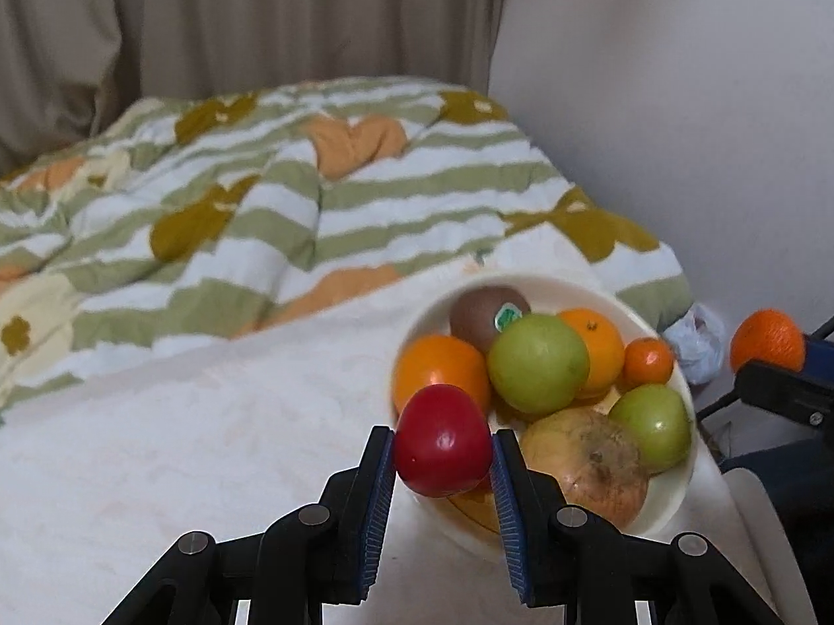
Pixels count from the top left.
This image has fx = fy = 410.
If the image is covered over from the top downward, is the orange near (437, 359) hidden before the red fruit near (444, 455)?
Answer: yes
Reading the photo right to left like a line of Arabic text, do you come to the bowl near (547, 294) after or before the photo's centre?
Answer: before
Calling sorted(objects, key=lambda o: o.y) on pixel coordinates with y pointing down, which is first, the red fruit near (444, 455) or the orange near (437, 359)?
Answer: the orange
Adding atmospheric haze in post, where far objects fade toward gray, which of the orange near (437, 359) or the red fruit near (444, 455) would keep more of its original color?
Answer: the red fruit
